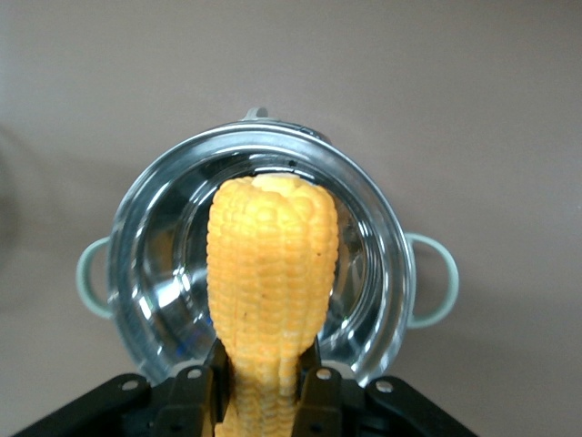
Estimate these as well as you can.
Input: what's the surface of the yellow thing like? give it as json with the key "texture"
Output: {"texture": "bumpy rows of kernels"}
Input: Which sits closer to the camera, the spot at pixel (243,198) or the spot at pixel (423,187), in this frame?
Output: The spot at pixel (243,198), I think.
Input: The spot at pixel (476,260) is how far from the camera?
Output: That's 37.3 centimeters.
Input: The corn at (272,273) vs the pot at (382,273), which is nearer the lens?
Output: The corn, I think.
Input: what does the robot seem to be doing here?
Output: moving corn into or out of a pot
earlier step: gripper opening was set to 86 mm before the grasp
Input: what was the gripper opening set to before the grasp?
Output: it was set to 86 mm.
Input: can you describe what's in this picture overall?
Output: a black gripper is holding a yellow corn cob in front of a shiny metal pot with pale green handles. the pot is on a plain greyish-beige surface, seen from above.
